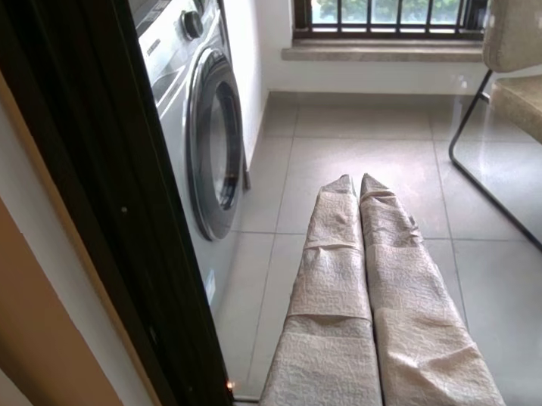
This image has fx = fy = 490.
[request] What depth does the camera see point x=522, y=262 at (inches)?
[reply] roughly 56.7 in
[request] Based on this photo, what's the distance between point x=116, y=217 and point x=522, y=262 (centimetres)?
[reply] roughly 122.9 cm
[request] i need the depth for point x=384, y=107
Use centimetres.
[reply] roughly 207.5 cm
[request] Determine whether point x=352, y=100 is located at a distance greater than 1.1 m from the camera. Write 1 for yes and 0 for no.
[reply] 1
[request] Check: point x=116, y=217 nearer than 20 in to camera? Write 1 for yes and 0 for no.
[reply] 0
